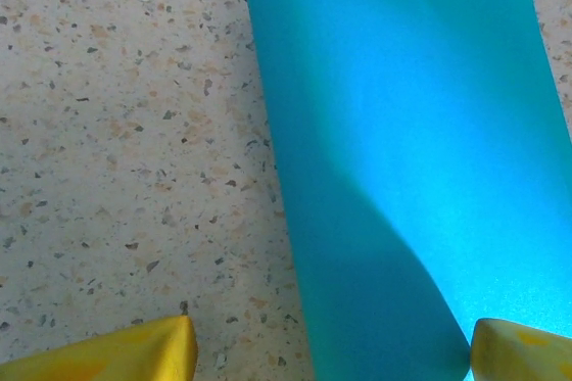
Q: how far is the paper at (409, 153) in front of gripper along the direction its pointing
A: About 1.0 inches, forward only.
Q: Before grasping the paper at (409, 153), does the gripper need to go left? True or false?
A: false
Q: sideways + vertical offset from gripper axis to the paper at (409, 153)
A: Shift 0.7 inches to the right and 1.4 inches up.
